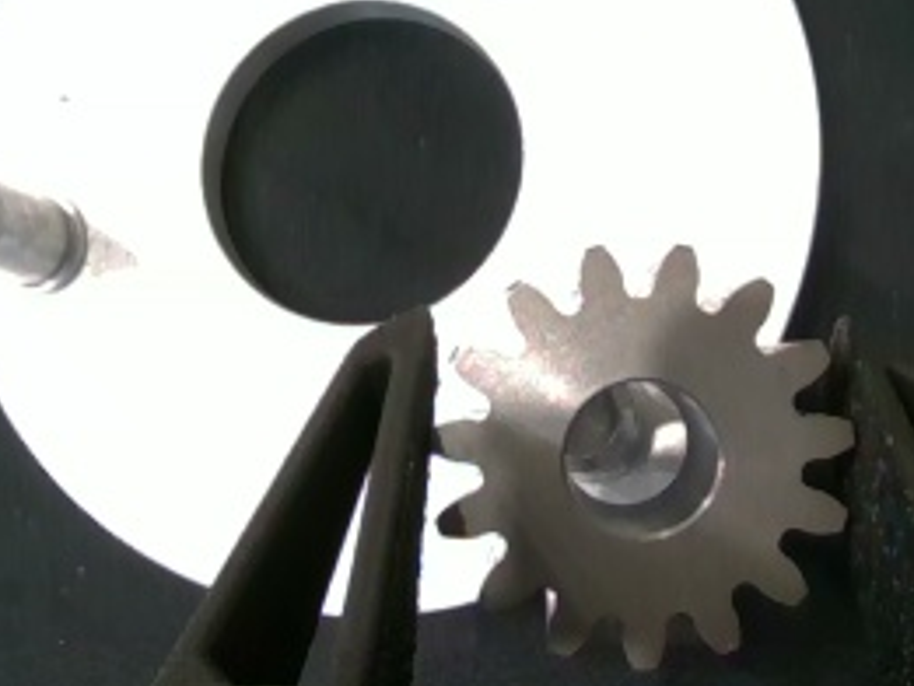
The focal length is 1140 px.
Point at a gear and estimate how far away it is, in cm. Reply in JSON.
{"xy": [656, 533], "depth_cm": 10.9}
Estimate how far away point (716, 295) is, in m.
0.165
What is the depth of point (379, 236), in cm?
18.0
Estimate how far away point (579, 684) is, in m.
0.173
